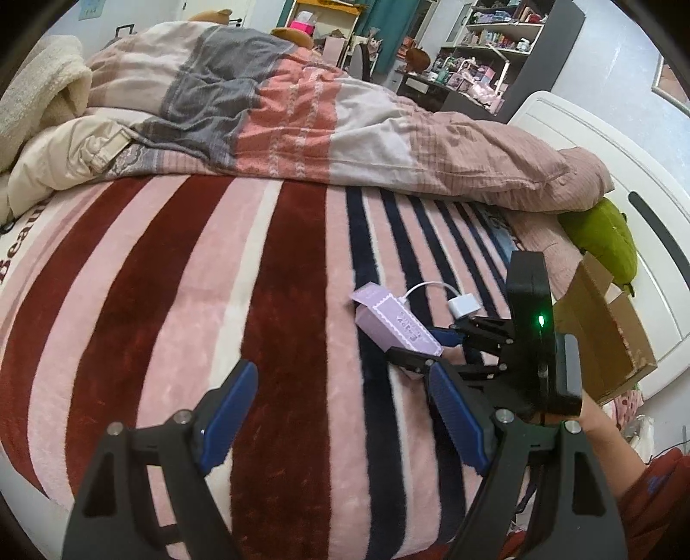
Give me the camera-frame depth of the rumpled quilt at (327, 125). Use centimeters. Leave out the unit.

38.0

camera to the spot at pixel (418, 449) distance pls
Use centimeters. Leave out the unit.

19.7

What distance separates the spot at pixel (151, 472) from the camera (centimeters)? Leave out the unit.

11.6

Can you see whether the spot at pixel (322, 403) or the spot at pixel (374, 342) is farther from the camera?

spot at pixel (374, 342)

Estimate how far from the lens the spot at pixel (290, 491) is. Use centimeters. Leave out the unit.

14.7

